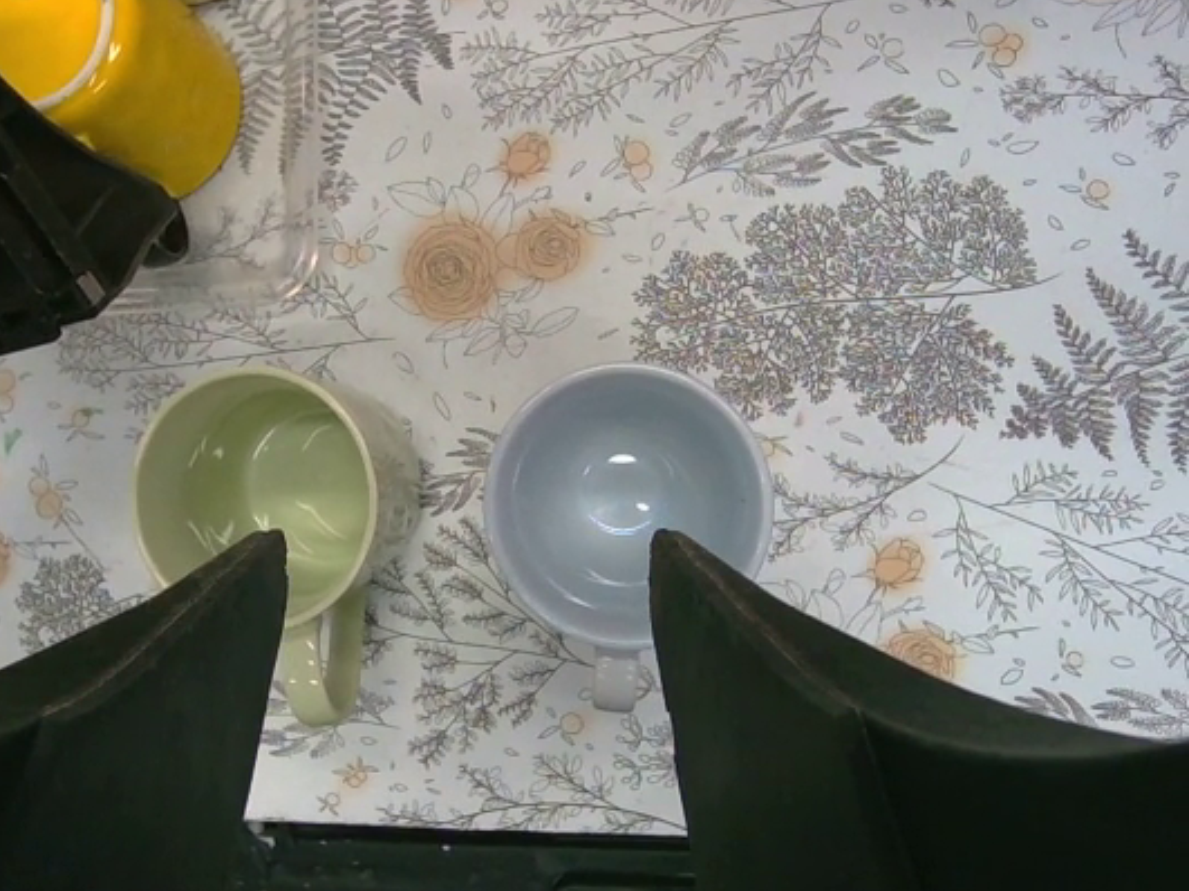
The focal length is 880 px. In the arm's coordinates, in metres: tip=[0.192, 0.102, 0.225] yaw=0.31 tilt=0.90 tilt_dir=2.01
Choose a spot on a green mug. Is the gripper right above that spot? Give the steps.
Green mug: pixel (260, 448)
Spot straight below the gripper: (536, 505)
Gap right in the picture ~ -0.126 m
Gap up in the picture ~ 0.018 m
Picture right, in the arm's axes = (cos(yaw), sin(yaw)) = (cos(0.31), sin(0.31)) = (0.952, 0.305)
Picture up, in the arm's axes = (-sin(yaw), cos(yaw)) = (-0.305, 0.952)
Move = gap right * picture right + gap up * picture up = -0.126 * (0.952, 0.305) + 0.018 * (-0.305, 0.952) = (-0.125, -0.021) m
Goal = tip + move = (0.192, 0.102) + (-0.125, -0.021) = (0.067, 0.081) m
Distance to move = sqrt((-0.125)**2 + (-0.021)**2) = 0.127 m
Lined up (within 0.02 m)? 0.127 >= 0.02, so no
